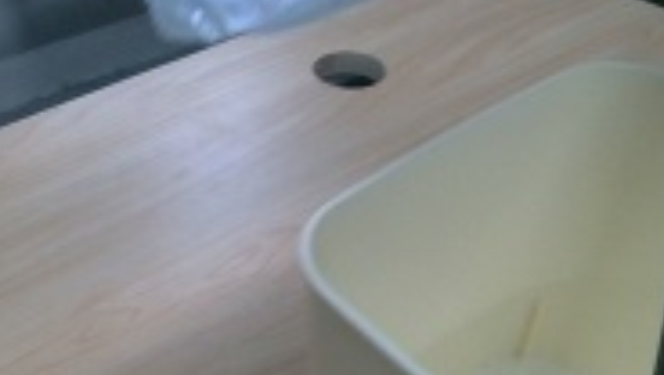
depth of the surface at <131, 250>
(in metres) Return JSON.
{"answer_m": 0.397}

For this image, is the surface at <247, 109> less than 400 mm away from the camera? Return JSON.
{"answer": false}

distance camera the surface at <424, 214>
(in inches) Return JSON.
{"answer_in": 9.7}

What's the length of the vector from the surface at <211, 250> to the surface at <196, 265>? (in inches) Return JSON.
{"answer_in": 0.5}

